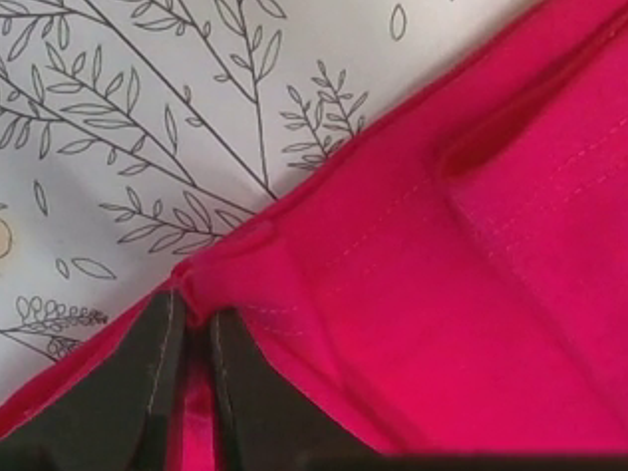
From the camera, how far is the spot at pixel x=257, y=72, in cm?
13.9 cm
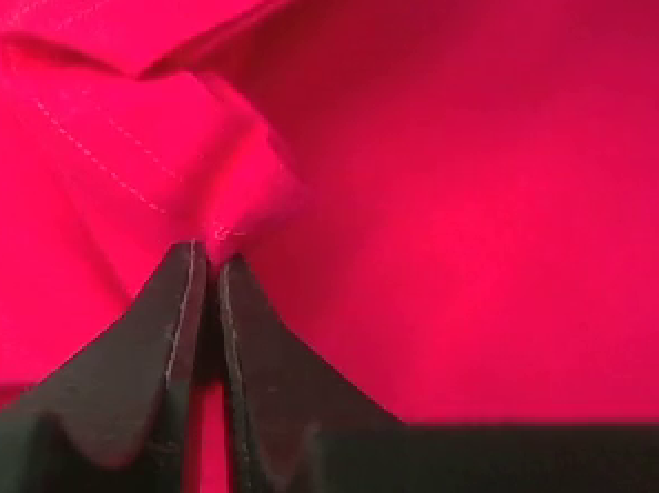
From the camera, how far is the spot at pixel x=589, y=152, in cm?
19.5 cm
